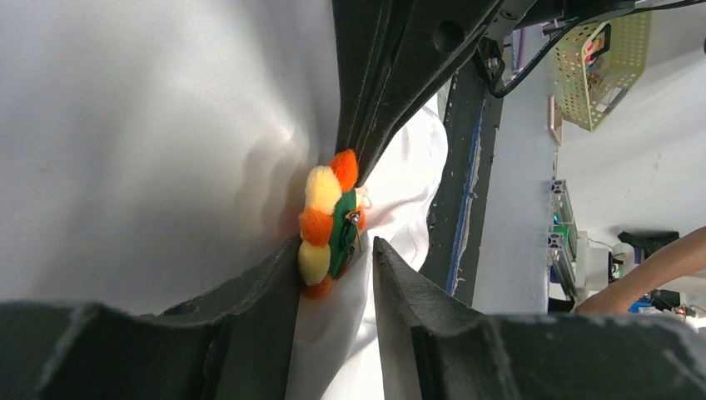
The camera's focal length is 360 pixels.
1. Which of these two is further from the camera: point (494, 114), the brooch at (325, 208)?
In terms of distance to the camera, between point (494, 114) and the brooch at (325, 208) the larger belongs to point (494, 114).
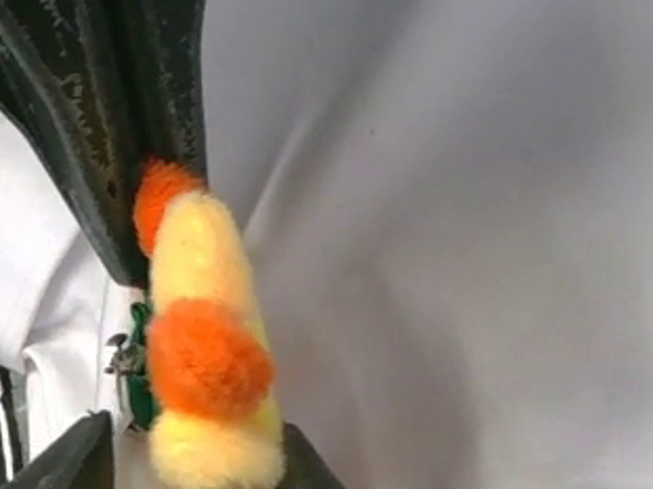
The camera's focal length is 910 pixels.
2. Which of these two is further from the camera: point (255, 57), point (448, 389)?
In terms of distance to the camera, between point (255, 57) and point (448, 389) the larger belongs to point (255, 57).
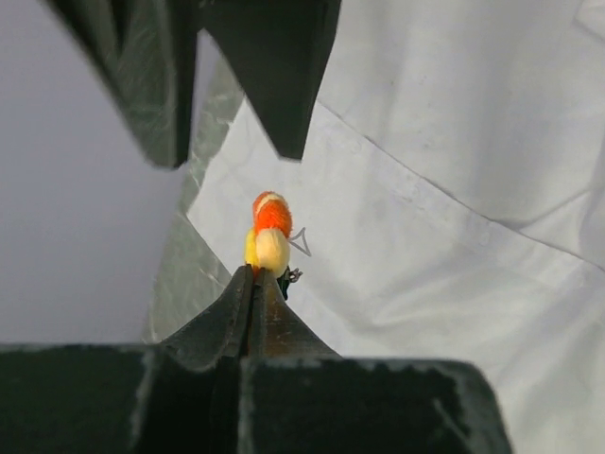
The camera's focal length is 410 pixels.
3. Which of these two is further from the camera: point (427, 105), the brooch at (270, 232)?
In terms of distance to the camera, between point (427, 105) and the brooch at (270, 232) the larger belongs to point (427, 105).
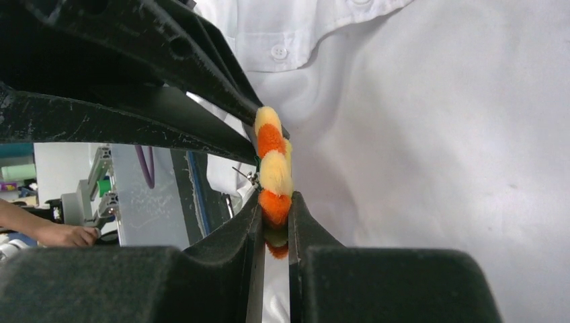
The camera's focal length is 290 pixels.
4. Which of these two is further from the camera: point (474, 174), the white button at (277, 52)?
In terms of distance to the camera, between point (474, 174) and the white button at (277, 52) the larger belongs to the white button at (277, 52).
